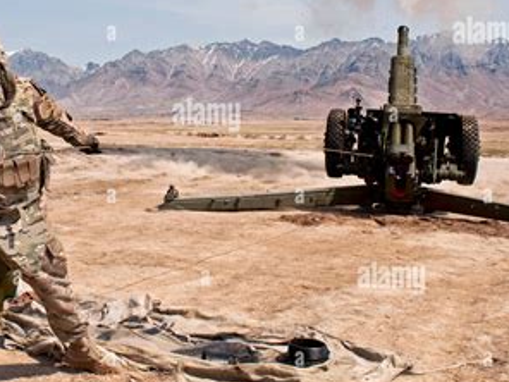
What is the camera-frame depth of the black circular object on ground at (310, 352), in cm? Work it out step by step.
Opposite edges: (285, 353), (330, 353)
Physical size across the view ≈ 28.9 cm
Size in the image = 330 - 285 = 45 px
Focal length ≈ 760 px
Depth = focal length * physical size / size in the image = 760 * 28.9 / 45 = 488.1 cm
